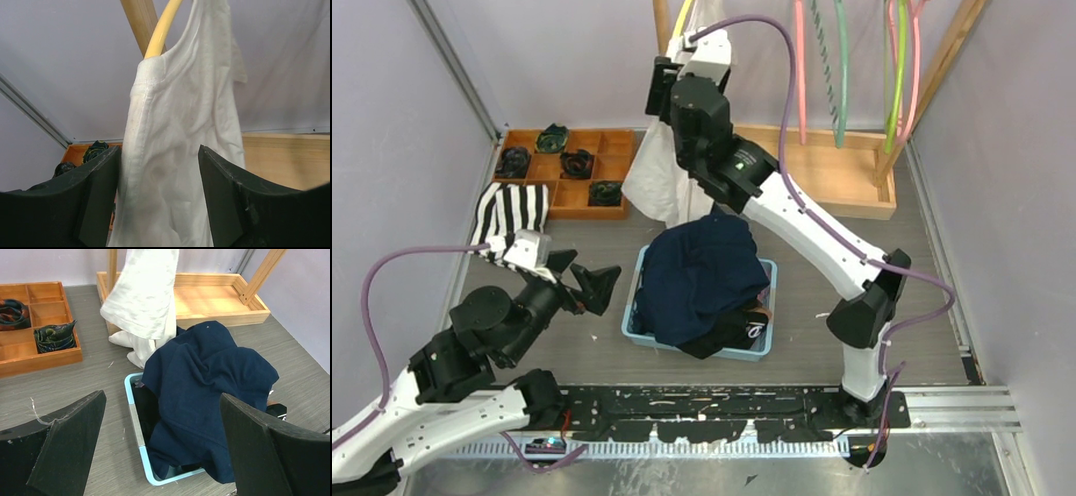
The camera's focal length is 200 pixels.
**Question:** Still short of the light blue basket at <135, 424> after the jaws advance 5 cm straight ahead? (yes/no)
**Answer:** yes

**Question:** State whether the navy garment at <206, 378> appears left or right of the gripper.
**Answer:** right

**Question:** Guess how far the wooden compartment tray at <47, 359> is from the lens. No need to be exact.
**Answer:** around 44 cm

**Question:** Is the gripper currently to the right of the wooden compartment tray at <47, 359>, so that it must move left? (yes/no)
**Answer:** yes

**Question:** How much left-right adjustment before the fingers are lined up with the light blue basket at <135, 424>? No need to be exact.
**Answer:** left 5 cm

